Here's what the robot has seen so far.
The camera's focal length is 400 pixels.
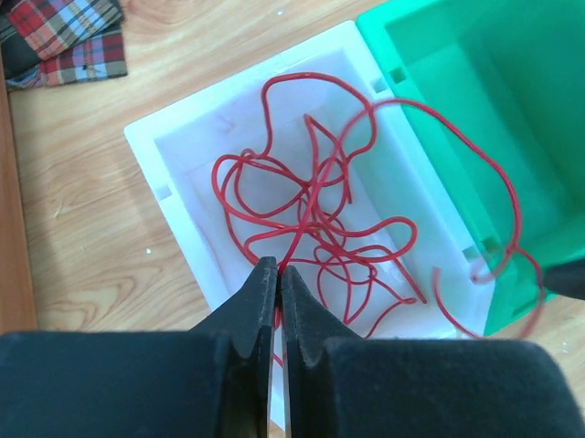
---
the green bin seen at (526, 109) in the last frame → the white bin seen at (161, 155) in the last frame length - 9 in
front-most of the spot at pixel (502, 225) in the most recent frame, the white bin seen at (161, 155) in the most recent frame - The white bin seen at (161, 155) in the most recent frame
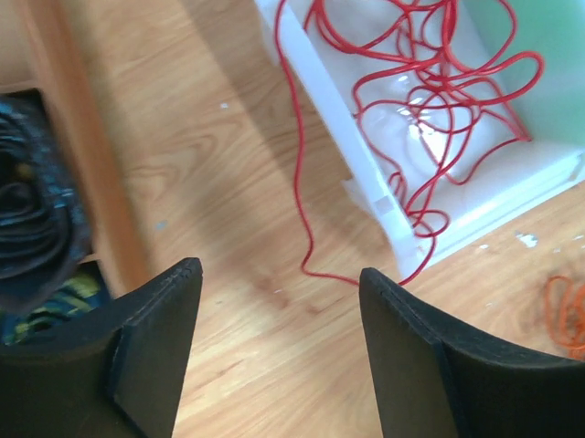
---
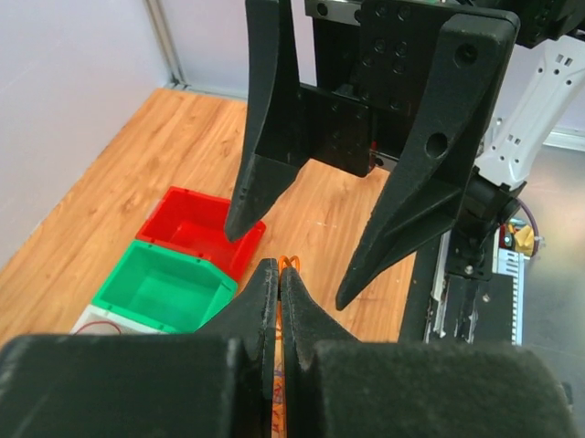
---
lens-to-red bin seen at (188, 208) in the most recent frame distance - 28 in
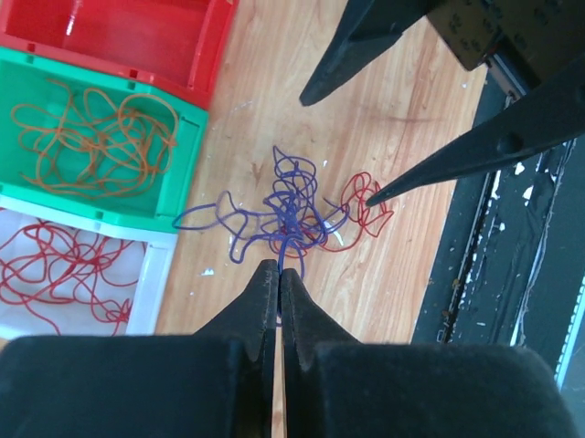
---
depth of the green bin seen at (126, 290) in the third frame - 25 in
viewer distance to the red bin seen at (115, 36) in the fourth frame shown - 16 in
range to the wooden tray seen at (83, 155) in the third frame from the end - 7 in
